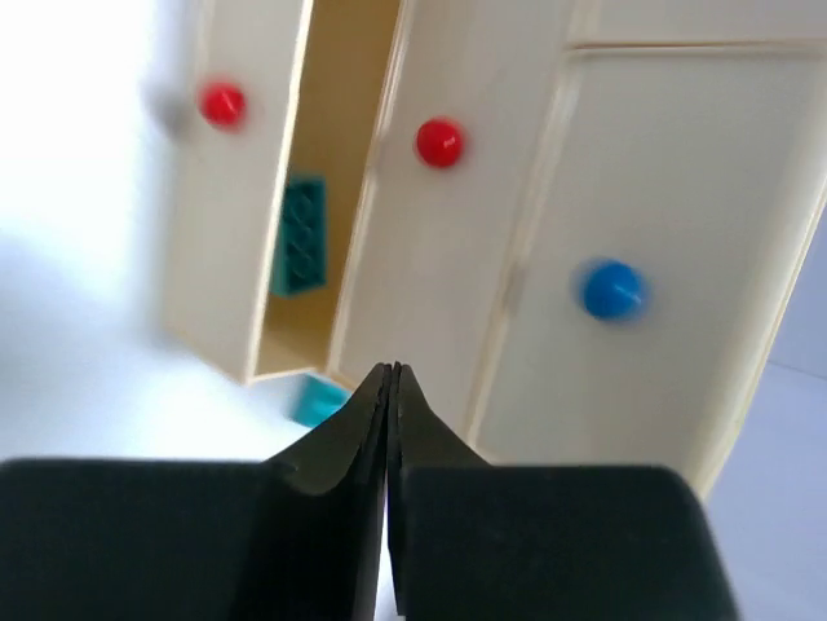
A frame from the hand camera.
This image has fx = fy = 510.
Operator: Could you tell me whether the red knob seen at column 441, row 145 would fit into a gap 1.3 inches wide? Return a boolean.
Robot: true
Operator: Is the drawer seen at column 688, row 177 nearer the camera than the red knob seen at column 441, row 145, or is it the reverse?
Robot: the drawer
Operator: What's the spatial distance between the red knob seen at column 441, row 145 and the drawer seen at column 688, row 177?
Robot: approximately 3.4 inches
